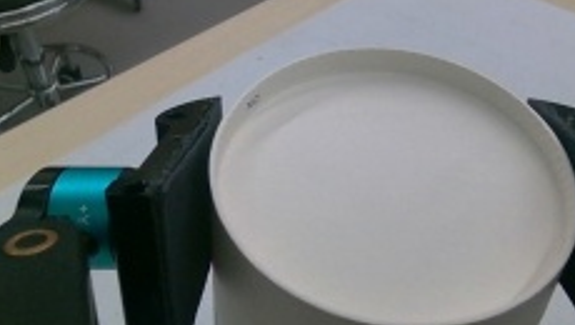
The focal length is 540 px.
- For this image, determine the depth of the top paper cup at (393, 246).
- Its depth is about 8.2 centimeters.
